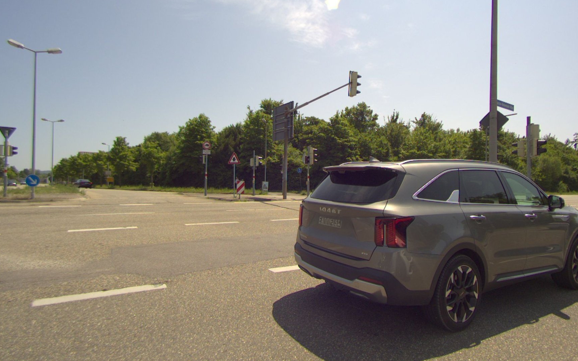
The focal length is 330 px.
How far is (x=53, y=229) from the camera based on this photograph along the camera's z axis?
8422 mm

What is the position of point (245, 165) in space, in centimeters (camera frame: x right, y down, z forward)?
(-579, -190, 4387)

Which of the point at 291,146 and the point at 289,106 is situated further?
the point at 291,146

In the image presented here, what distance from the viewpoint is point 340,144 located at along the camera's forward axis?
39077 mm

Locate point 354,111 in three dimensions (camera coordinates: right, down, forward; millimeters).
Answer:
(9618, -9777, 48528)

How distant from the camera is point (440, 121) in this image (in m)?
53.0

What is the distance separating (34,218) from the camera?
9.91 m

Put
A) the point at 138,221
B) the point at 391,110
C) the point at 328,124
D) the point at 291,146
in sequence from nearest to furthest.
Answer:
the point at 138,221
the point at 328,124
the point at 291,146
the point at 391,110

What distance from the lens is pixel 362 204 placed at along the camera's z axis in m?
2.86

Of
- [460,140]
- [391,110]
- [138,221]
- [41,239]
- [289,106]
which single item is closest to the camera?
[41,239]

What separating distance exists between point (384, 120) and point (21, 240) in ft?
148

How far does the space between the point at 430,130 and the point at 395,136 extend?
21.3 feet

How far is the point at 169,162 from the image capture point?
49069 mm

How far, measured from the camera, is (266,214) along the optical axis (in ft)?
11.5

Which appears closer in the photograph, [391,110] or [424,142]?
[424,142]

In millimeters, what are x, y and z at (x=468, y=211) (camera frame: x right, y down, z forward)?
(1878, 313, 3467)

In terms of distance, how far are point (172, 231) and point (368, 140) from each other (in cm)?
3399

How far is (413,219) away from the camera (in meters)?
3.02

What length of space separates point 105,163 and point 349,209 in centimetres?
6733

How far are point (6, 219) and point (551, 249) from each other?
12.6 m

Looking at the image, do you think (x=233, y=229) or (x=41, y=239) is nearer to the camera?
(x=41, y=239)

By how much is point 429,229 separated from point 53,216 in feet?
37.2

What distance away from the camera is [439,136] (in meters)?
44.5
